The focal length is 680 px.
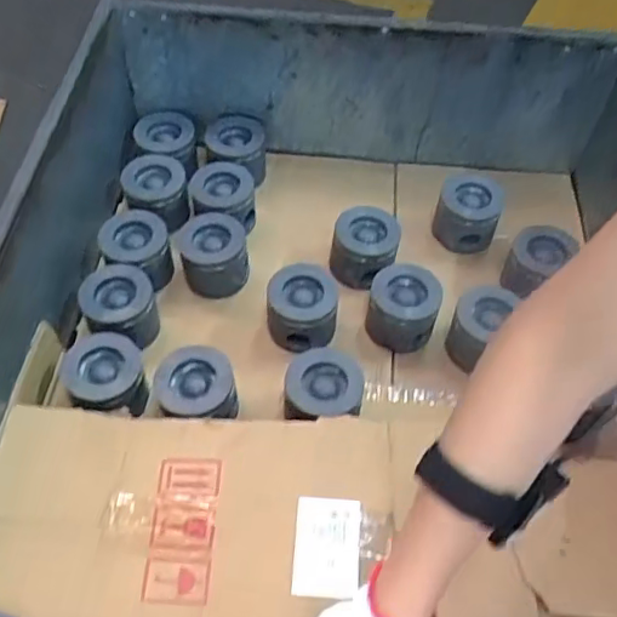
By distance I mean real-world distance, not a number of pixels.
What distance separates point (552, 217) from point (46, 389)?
34.54 inches

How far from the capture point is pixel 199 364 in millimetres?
791

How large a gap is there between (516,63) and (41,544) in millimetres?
845

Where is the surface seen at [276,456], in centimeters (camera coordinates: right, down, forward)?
(-3.3, 15.4, 70.8)

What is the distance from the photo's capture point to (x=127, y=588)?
0.631 metres

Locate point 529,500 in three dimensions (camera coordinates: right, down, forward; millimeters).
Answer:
(144, 125, 445)

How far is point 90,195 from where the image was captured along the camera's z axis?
1021mm

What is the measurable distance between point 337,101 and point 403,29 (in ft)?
0.505

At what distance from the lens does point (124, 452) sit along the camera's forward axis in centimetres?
70.6

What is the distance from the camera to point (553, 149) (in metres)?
1.089

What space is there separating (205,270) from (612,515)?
21.98 inches

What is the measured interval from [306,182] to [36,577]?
715mm

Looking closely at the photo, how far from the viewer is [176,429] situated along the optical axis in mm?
724

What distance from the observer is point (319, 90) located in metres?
1.047

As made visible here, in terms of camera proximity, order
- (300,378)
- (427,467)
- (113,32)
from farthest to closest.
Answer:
(113,32) > (300,378) > (427,467)

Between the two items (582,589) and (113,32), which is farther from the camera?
(113,32)

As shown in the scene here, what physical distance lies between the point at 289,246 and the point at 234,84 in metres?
0.273

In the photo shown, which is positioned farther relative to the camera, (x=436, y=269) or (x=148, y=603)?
(x=436, y=269)

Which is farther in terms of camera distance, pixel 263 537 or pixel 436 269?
pixel 436 269

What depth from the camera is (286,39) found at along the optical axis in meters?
0.946

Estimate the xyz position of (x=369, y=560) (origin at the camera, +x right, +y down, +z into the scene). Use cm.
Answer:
(5.8, 24.2, 65.2)

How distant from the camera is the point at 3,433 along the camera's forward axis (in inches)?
27.37

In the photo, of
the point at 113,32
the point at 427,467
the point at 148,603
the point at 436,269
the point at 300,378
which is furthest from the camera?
the point at 436,269
